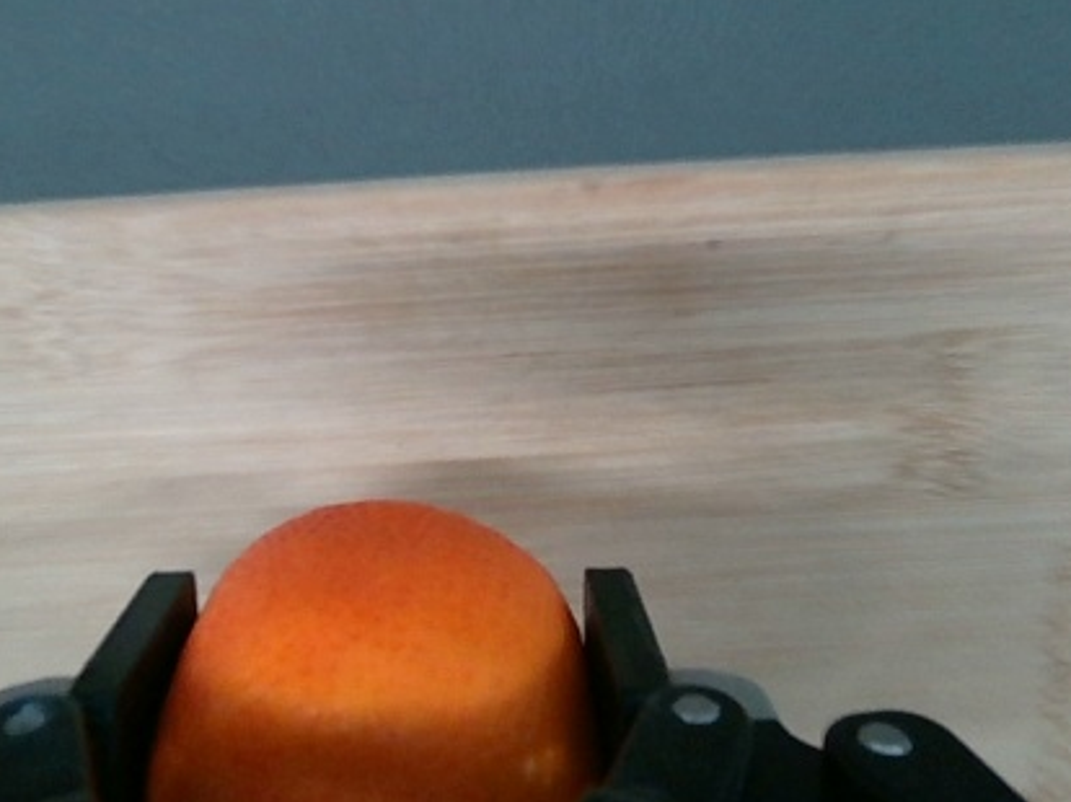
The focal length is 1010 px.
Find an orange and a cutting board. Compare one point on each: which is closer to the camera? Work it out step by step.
Orange: pixel (376, 723), depth ≈ 12.4 cm
Cutting board: pixel (880, 410), depth ≈ 20.8 cm
Compare the depths: 12.4 < 20.8
Answer: orange
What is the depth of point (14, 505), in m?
0.21
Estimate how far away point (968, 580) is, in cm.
21.7
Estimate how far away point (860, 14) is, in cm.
20.4
